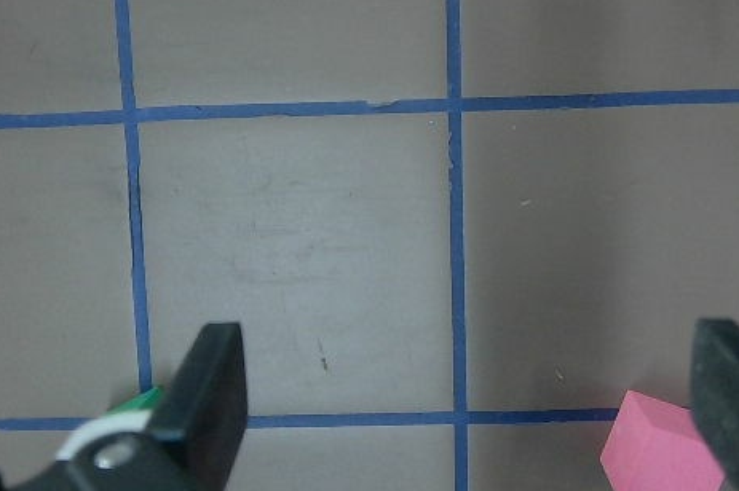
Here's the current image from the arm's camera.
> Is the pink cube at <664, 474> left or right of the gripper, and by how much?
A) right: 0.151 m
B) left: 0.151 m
A) right: 0.151 m
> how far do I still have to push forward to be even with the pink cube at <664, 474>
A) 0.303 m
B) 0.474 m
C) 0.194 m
A) 0.303 m
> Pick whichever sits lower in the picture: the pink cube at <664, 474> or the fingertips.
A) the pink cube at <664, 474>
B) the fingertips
A) the pink cube at <664, 474>
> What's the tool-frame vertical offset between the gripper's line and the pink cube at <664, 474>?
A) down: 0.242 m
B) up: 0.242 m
A) down: 0.242 m
